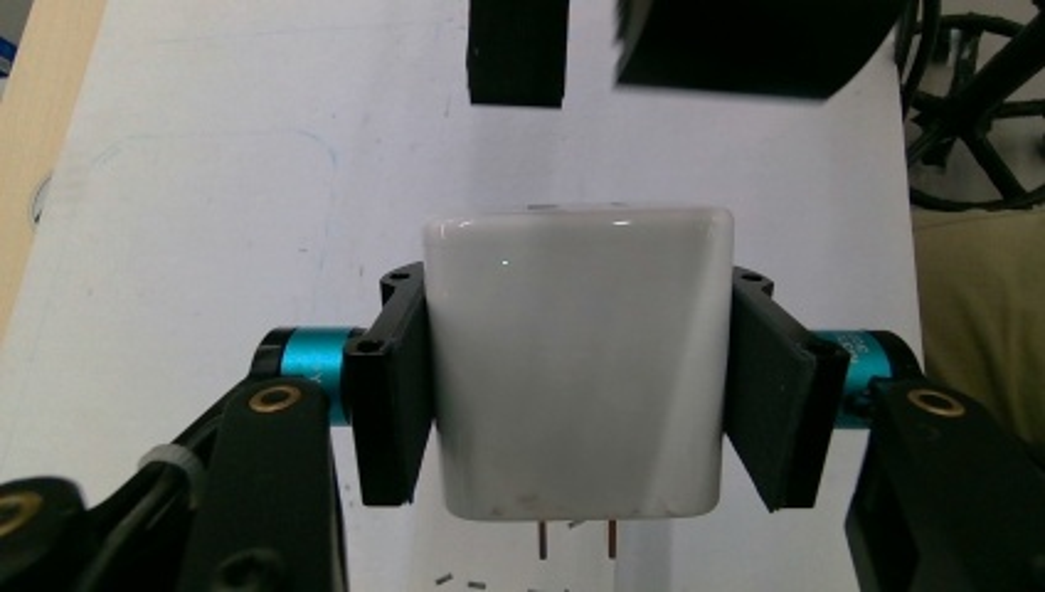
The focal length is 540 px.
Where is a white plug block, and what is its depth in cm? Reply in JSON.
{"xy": [577, 294], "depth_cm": 7.4}
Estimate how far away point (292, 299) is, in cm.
29.7
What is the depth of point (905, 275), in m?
0.248
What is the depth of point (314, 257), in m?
0.301
